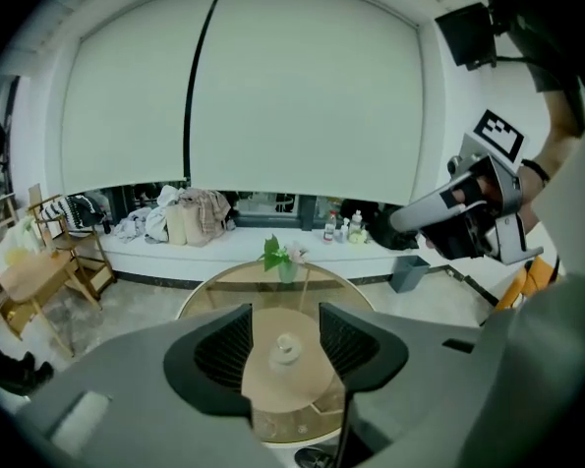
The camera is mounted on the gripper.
Query: For this image, determine the depth of the spot at pixel (249, 99). Tell me briefly.
Result: Its depth is about 69.6 centimeters.
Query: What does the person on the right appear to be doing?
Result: Holding or operating a hand-held gripper.
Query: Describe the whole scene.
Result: A wide-angle view from a gripper shows a bright room with a round glass-topped table holding green leaves and pale flowers in a vase. Behind it, piles of clothes and some bottles sit on a long white ledge under large pale window blinds. A wooden table and chair are on the left, and on the right someone's arm is next to another gripper device with a black-and-white square marker.
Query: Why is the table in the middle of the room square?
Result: It isn't square; it's round.
